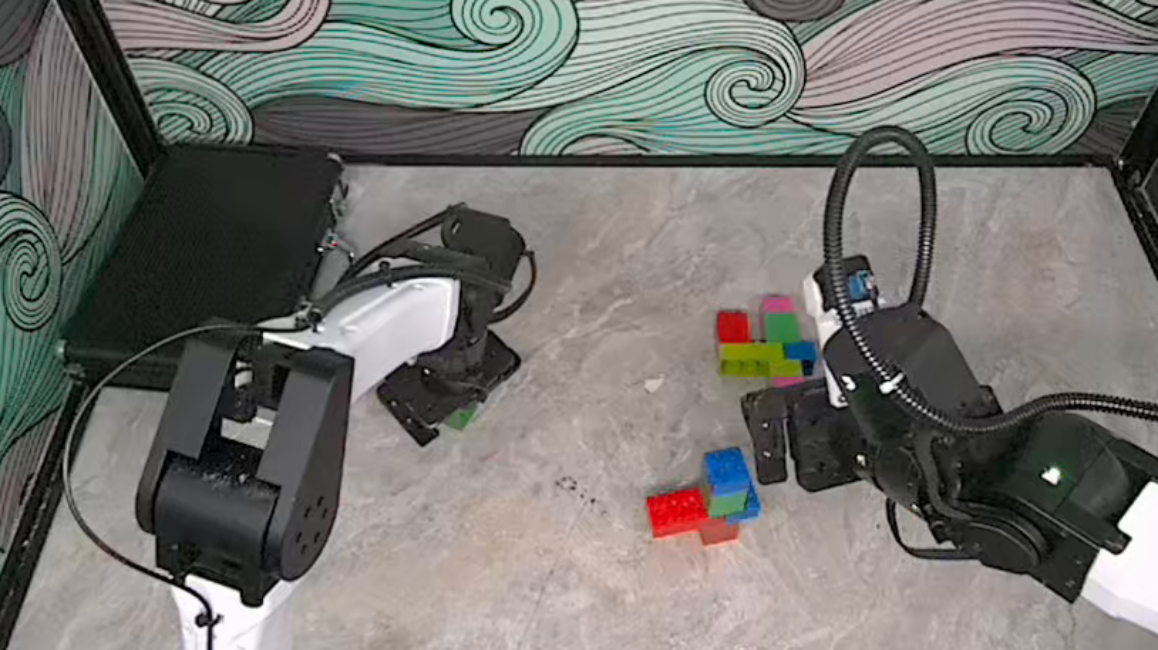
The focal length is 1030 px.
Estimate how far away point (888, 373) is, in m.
0.537
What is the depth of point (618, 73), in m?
1.190
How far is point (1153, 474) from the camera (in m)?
0.511
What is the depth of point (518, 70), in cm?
118.2
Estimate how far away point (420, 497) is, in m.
0.960
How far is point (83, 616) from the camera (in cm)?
88.8
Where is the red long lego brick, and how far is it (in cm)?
(677, 511), 88.6 cm
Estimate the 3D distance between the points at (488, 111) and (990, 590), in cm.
73.5
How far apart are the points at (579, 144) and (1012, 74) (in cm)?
51.0
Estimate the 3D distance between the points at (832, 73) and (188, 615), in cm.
88.7
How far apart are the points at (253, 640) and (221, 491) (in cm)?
9.4
